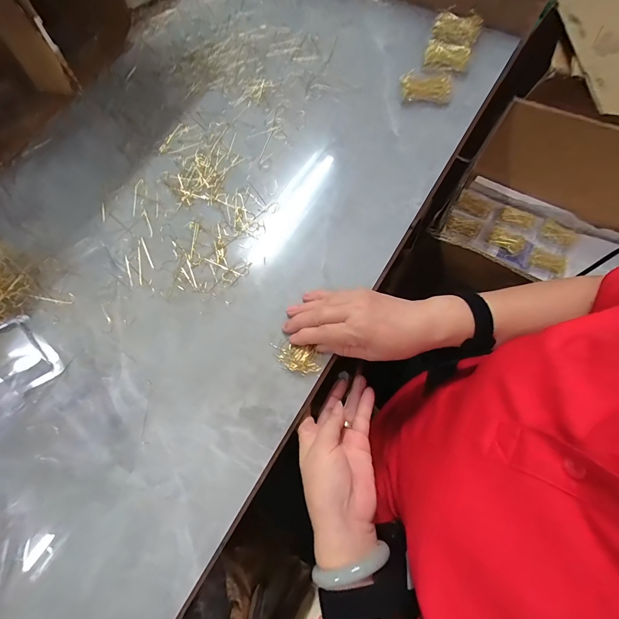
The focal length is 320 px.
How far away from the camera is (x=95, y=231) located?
0.41m

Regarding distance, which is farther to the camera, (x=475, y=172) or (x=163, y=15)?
(x=475, y=172)

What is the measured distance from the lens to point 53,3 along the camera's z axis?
0.50 metres

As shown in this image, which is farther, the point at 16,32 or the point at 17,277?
the point at 16,32

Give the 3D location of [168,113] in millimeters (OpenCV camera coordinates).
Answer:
(-217, -302, 491)

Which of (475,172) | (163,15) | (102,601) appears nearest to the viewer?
(102,601)

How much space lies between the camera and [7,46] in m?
0.45

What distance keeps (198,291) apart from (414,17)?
0.56 metres

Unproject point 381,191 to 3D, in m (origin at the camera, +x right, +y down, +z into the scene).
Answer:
(0.096, -0.158, 0.425)

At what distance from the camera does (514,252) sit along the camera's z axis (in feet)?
2.26

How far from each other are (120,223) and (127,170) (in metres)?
0.09

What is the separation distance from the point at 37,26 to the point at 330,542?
0.71m

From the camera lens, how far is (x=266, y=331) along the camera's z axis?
36.5 cm

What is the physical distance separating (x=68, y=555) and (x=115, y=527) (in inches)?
1.86

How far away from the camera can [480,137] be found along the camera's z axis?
748 millimetres

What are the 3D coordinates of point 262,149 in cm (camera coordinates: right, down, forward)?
(-6.8, -22.8, 45.4)

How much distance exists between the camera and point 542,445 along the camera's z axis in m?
0.20

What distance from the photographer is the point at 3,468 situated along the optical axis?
0.33 meters

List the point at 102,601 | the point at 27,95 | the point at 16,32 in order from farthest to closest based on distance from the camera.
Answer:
1. the point at 27,95
2. the point at 16,32
3. the point at 102,601

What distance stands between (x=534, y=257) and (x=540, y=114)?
0.903 ft

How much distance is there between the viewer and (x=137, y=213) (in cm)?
42.7

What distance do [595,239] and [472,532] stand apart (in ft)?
2.55

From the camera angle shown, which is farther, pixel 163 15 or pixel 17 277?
pixel 163 15
